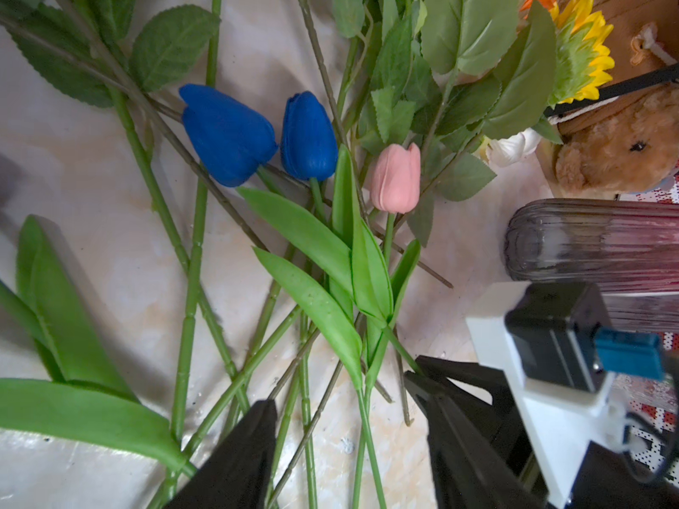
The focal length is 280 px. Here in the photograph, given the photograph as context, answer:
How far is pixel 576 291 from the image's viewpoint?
11.3cm

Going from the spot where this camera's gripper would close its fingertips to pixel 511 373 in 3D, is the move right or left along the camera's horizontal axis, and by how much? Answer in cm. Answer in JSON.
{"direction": "right", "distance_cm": 7.0}

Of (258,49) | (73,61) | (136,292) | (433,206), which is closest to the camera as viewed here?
(73,61)

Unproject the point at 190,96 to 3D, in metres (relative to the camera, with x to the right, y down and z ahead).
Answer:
(-0.065, -0.065, 0.127)

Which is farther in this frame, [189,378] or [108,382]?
[189,378]

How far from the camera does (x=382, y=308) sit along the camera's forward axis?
181 millimetres

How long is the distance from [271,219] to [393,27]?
140 mm

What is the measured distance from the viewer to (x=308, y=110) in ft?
0.501

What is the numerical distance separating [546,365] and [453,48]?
8.67 inches

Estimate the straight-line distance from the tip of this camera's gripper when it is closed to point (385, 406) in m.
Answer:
0.167

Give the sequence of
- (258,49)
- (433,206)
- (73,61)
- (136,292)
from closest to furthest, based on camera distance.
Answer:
1. (73,61)
2. (136,292)
3. (258,49)
4. (433,206)

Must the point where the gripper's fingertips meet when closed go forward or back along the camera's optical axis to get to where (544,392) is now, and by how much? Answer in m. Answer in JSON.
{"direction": "forward", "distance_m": 0.020}

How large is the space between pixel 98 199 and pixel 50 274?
37mm

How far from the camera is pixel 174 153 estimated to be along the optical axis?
0.523 ft

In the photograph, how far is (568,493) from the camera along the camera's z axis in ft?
0.430

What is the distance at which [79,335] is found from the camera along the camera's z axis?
12.7cm

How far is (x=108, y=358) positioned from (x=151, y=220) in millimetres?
65

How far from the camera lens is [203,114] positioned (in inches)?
4.98

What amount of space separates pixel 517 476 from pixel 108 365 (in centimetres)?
20.7

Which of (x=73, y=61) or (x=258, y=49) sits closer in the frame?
(x=73, y=61)

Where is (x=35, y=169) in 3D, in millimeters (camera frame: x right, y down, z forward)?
(-135, -36, 132)

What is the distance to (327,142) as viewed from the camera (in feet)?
0.512

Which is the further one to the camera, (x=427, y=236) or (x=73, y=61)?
(x=427, y=236)

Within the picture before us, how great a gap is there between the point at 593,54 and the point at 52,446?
432 mm

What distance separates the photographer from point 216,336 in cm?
16.5

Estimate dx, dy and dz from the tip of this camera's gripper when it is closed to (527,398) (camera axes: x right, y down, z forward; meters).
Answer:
(0.077, 0.009, 0.025)

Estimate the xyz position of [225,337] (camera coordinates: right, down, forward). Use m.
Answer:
(-0.068, 0.047, 0.176)
